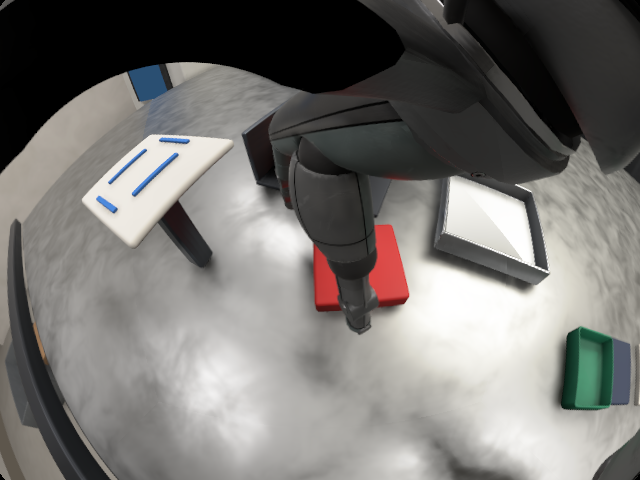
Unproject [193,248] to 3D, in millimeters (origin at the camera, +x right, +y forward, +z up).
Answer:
(-137, 234, -9)

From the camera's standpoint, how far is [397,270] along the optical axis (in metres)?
0.22

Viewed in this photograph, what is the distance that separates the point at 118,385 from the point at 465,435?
370 millimetres

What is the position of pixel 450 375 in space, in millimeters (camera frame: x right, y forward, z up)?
(123, 176, -127)

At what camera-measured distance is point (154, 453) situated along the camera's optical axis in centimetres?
13.0

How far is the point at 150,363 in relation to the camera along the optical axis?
0.19 metres

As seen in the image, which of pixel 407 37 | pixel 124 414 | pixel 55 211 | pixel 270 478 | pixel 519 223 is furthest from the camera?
pixel 55 211

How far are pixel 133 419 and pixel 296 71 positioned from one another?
12.57 inches

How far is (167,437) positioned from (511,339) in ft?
1.22

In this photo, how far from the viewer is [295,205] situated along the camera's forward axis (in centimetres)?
10.0

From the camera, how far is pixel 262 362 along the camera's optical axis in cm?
19.8

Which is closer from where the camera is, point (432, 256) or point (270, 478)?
point (270, 478)

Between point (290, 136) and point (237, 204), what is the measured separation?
0.25 meters

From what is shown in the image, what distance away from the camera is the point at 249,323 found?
0.22m

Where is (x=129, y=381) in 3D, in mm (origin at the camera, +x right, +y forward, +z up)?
(-216, 176, -161)

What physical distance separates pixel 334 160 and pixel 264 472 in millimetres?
241

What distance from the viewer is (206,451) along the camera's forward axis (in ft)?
0.46

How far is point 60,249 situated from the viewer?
0.30 metres

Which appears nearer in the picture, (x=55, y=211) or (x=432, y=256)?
(x=432, y=256)

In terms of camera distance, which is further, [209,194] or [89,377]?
[209,194]

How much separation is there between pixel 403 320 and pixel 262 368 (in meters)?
0.14

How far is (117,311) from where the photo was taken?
22.7 cm

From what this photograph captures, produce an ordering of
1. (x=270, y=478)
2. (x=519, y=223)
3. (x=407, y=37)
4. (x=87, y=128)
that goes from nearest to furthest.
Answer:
(x=407, y=37) < (x=270, y=478) < (x=519, y=223) < (x=87, y=128)
